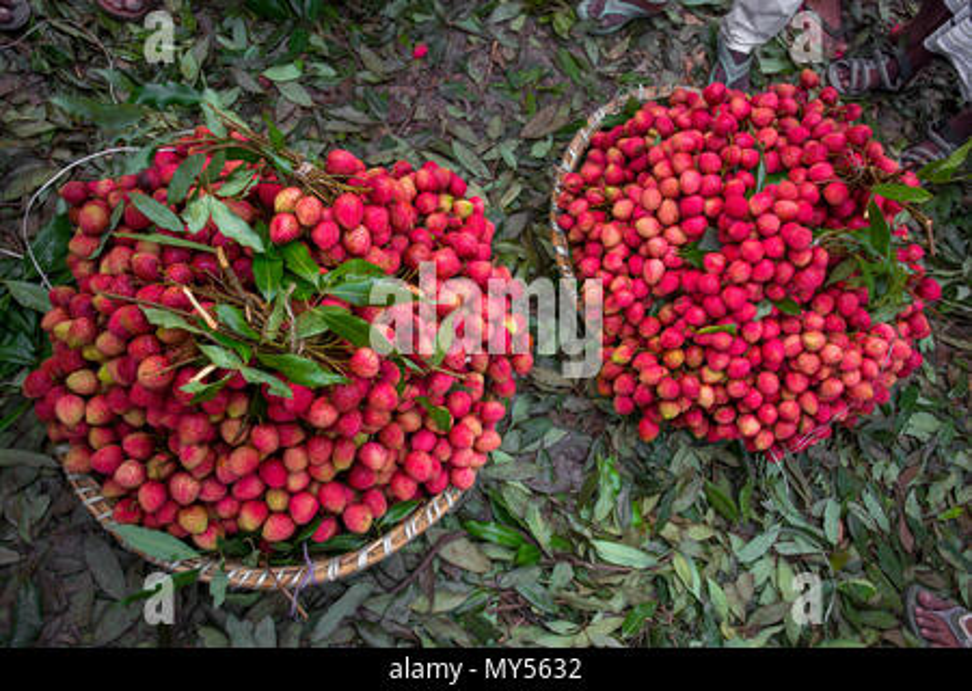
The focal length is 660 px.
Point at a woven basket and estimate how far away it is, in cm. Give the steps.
Position in the image: (279, 573)
Opposite edges: (98, 521), (426, 530)
Size in pixels = √((426 − 98)² + (530 − 521)²) = 328 px
Actual size ≈ 41.1 cm
Depth = focal length × actual size / size in pixels = 660 × 41.1 / 328 = 82.7 cm
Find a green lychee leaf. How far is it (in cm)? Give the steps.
Position in the image: (169, 240)
Opposite edges: (115, 234), (214, 249)
Size in pixels = √((214 − 115)² + (249 − 234)²) = 100 px
Actual size ≈ 10.9 cm
Depth = focal length × actual size / size in pixels = 660 × 10.9 / 100 = 71.9 cm
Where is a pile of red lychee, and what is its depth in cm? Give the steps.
Position in the image: (240, 417)
Opposite edges: (29, 374), (525, 335)
Size in pixels = √((525 − 29)² + (374 − 335)²) = 498 px
Actual size ≈ 60.1 cm
Depth = focal length × actual size / size in pixels = 660 × 60.1 / 498 = 79.7 cm
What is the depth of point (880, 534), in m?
1.155
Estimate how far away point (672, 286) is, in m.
1.030
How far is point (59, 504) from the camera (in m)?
0.959
